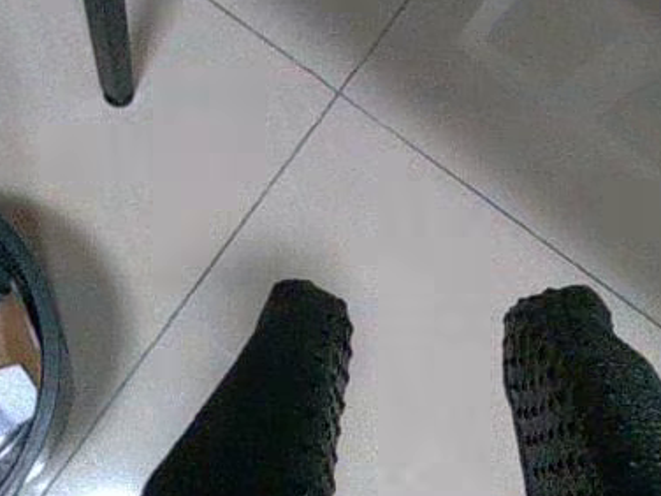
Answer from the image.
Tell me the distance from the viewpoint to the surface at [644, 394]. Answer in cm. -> 6.9
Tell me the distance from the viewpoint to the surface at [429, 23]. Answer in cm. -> 80.1
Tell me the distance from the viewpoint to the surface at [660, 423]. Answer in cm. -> 6.5
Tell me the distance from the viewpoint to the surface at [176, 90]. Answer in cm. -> 72.2
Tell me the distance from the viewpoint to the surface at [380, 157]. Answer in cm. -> 75.4
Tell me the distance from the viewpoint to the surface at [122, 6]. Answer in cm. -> 59.4
